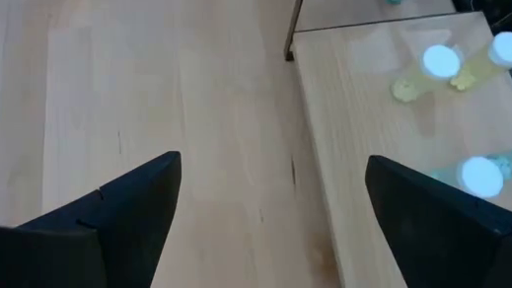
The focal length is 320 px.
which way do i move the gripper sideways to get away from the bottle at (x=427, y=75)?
Left

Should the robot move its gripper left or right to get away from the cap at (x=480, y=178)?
Left

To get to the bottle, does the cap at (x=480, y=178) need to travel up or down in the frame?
Up

